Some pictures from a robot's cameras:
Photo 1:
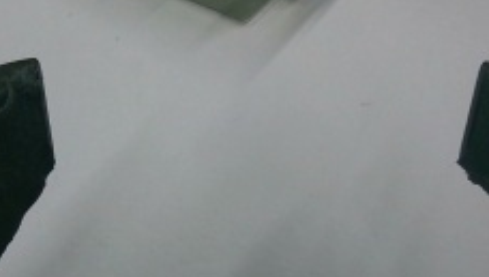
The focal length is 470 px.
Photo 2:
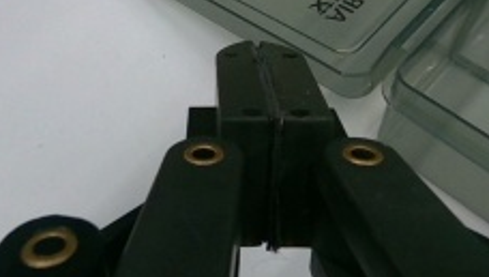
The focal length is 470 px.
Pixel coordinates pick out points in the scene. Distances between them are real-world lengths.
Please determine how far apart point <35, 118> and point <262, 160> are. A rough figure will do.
Straight line: 12 cm.

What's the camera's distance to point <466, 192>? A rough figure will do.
14 cm.

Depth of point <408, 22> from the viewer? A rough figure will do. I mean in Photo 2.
Roughly 18 cm from the viewpoint.

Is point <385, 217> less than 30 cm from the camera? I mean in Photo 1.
yes

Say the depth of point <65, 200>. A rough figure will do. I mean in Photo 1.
Its depth is about 16 cm.

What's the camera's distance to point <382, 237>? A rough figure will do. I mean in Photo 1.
About 14 cm from the camera.

